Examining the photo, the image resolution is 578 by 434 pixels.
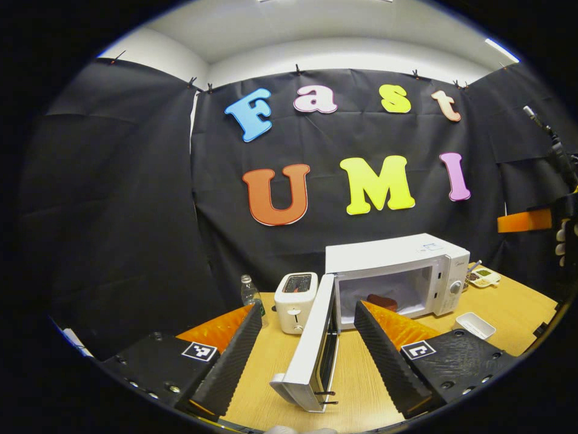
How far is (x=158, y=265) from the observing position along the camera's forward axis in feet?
2.010

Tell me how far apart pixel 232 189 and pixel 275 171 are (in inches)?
8.21

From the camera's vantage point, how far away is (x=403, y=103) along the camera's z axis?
28.71 inches

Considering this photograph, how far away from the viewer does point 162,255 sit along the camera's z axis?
636mm

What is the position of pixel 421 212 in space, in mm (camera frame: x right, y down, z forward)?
(614, -29, 747)

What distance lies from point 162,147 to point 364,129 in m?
0.918

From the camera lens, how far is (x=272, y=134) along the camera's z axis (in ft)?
2.695

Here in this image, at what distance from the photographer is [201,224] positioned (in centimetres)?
80.6

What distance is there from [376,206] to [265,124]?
2.223 ft

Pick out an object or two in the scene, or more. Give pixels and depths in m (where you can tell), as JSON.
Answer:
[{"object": "white toaster", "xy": [296, 302], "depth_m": 0.432}, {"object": "white microwave", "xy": [404, 257], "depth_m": 0.405}, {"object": "clear bottle", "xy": [251, 293]}]

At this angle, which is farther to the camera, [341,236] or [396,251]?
[341,236]

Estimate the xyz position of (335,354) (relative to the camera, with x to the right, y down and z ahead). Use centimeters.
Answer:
(9.9, 37.6, 34.3)

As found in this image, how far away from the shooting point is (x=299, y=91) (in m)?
0.801

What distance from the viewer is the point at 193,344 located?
0.228ft

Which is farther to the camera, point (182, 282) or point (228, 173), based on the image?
point (228, 173)

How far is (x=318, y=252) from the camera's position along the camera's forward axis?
0.804 metres

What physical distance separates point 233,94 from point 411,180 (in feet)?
3.449

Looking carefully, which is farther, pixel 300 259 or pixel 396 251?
pixel 300 259
